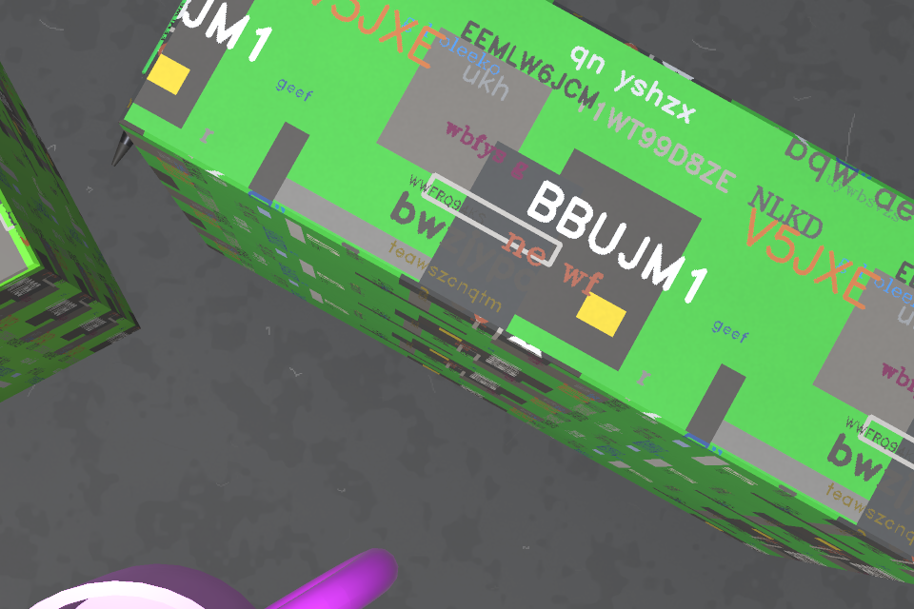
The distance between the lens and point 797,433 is 0.422 m.
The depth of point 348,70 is 0.423 m.
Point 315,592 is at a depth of 0.563 m.
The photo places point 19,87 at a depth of 0.657 m.
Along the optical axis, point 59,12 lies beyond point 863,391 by 0.236 m.
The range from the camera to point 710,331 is 0.422 m.
